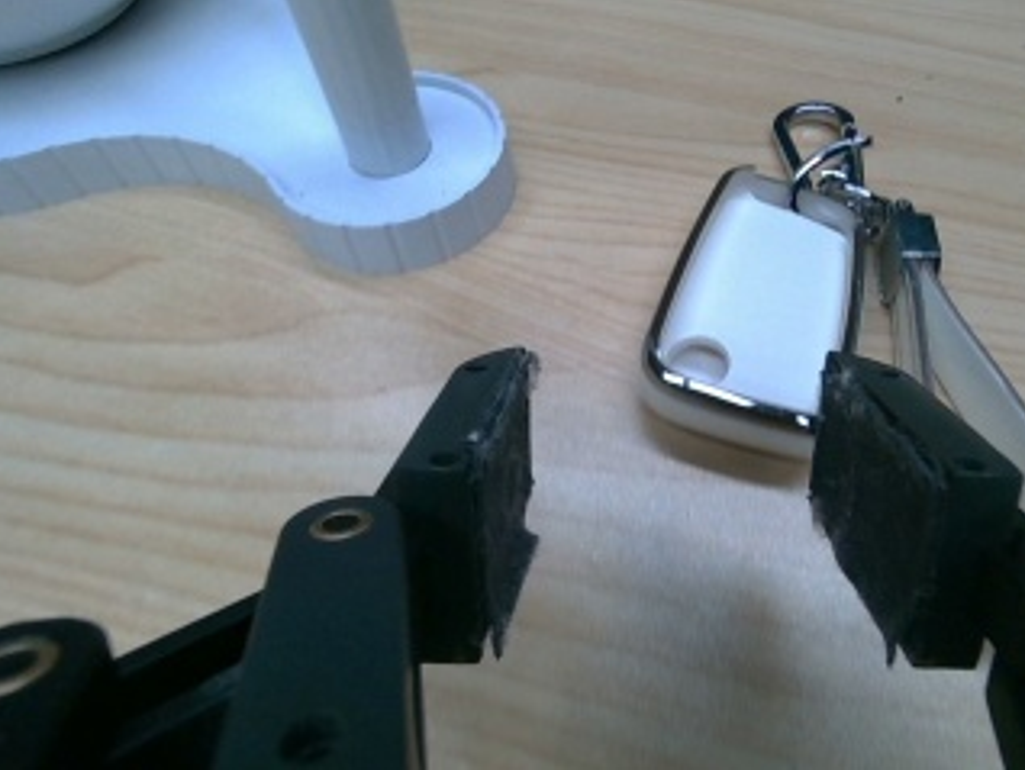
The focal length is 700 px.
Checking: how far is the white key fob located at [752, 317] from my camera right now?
14.5 centimetres.
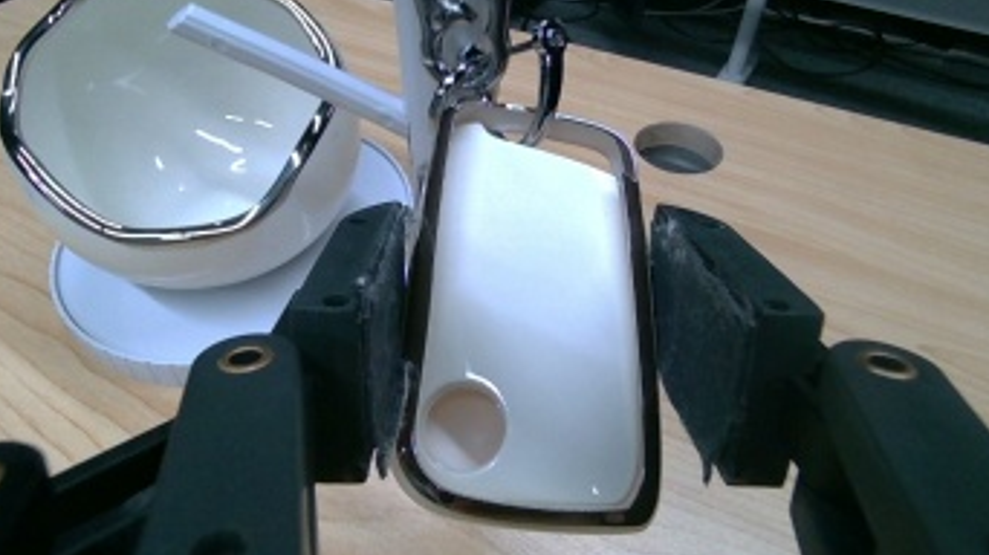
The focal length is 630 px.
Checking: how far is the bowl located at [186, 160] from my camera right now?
29.7 centimetres.
